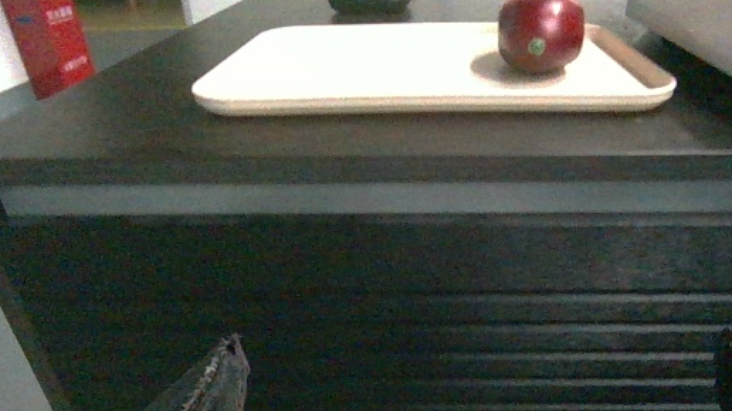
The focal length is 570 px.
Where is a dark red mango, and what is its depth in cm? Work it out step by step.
Location: (538, 27)
Edges: (498, 30), (583, 30)
Apparent size = 583 - 498 = 85 px
Physical size ≈ 5.8 cm
Depth = focal length · physical size / apparent size = 570 · 5.8 / 85 = 38.9 cm
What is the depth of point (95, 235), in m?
0.325
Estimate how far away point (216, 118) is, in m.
0.360
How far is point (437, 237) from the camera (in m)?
0.315
